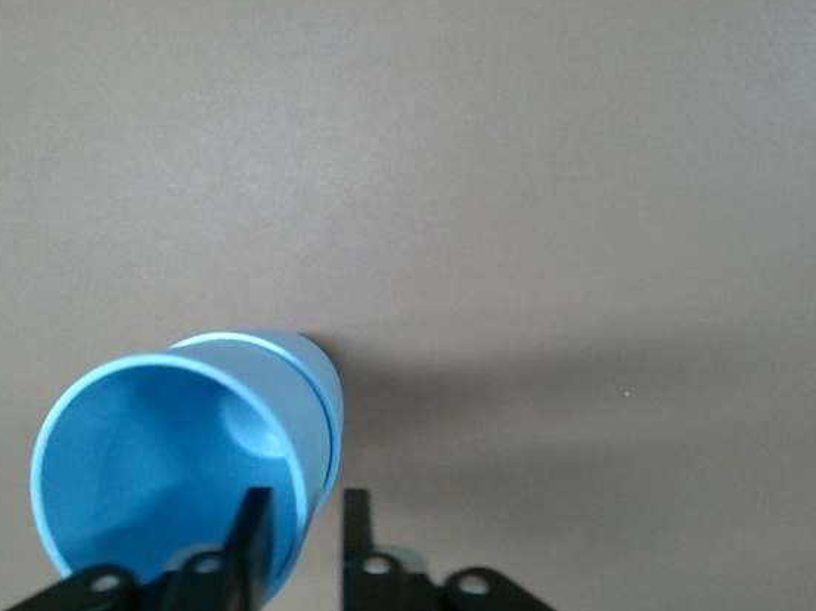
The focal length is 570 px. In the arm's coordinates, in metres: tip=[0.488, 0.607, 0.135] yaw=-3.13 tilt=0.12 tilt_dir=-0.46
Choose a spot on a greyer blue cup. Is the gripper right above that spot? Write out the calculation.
Greyer blue cup: pixel (152, 450)
Going straight down, the gripper lands at: (309, 524)
Offset right in the image ≈ -0.063 m
Offset up in the image ≈ 0.011 m
Image right, in the arm's axes = (cos(yaw), sin(yaw)) = (cos(-3.13), sin(-3.13)) = (-1.000, -0.012)
Image up, in the arm's axes = (-sin(yaw), cos(yaw)) = (0.012, -1.000)
Move = offset right × image right + offset up × image up = -0.063 × (-1.000, -0.012) + 0.011 × (0.012, -1.000) = (0.063, -0.010) m
New position = tip + move = (0.488, 0.607) + (0.063, -0.010) = (0.551, 0.597) m
Distance to move = √(0.063² + (-0.010)²) = 0.064 m
Lined up (within 0.02 m)? 0.064 ≥ 0.02, so no
